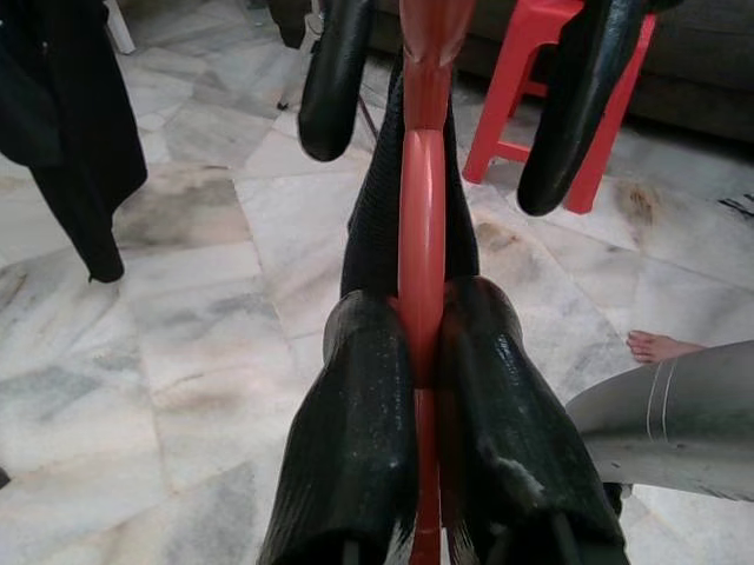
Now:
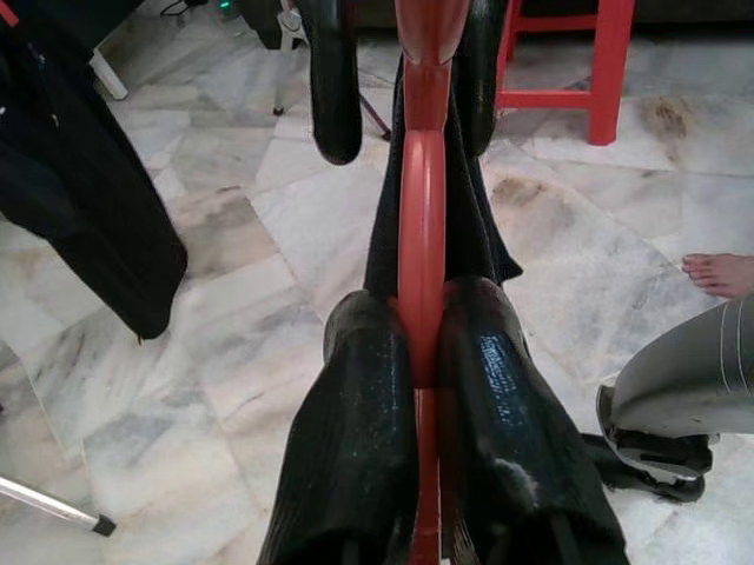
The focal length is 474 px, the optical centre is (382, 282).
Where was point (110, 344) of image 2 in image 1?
[52, 291]
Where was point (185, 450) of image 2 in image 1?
[107, 415]
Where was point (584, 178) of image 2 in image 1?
[556, 239]
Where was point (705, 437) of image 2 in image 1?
[619, 487]
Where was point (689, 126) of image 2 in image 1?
[656, 216]
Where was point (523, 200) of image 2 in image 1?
[497, 247]
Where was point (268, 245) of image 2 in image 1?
[241, 230]
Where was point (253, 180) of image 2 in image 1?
[242, 165]
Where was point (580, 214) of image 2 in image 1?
[545, 271]
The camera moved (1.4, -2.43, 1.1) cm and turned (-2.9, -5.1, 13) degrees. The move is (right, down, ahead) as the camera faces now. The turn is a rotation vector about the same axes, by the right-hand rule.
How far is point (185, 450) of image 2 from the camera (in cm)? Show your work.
Same point in image 1: (107, 415)
Lens distortion: small
Without the rotation = (107, 415) rotated by (2.9, 5.1, -13) degrees = (196, 435)
Shift in y = 435 - 450 = -15 px
Pixels from centre = 435 - 282 = 153 px
Depth = (focal length * move down - pixels from centre * move ahead) / shift = (474 * (-2.43) - 153 * 1.1) / (-15) = (-1151.82 - 168.3) / (-15) = -1320.12 / (-15) = 88.0 cm
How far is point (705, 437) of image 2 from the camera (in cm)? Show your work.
Same point in image 1: (619, 487)
Lens distortion: small
Without the rotation = (619, 487) rotated by (2.9, 5.1, -13) degrees = (709, 405)
Shift in y = 405 - 437 = -32 px
Pixels from centre = 405 - 282 = 123 px
Depth = (focal length * move down - pixels from centre * move ahead) / shift = (474 * (-2.43) - 123 * 1.1) / (-32) = (-1151.82 - 135.3) / (-32) = -1287.12 / (-32) = 40.2 cm
